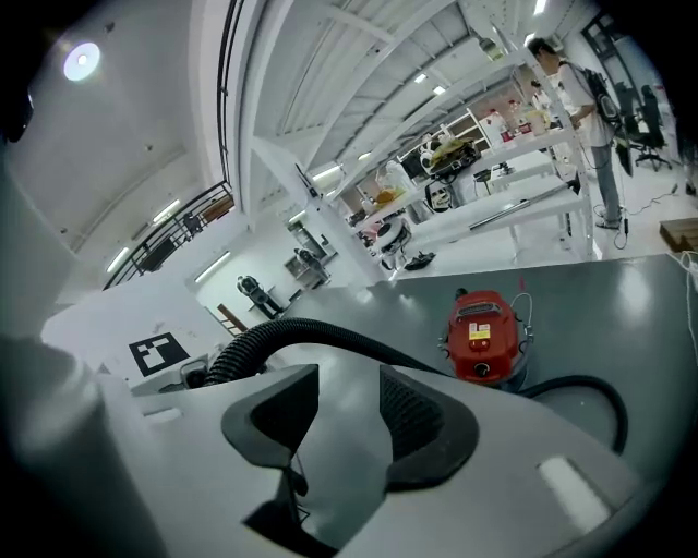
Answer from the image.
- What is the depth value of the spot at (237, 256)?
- Measured from the camera, the spot at (237, 256) is 4.06 metres away.
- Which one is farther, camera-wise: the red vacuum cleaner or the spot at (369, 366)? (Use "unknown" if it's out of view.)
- Of the red vacuum cleaner and the spot at (369, 366), the more distant from the viewpoint is the spot at (369, 366).
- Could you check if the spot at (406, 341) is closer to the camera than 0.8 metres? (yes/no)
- no
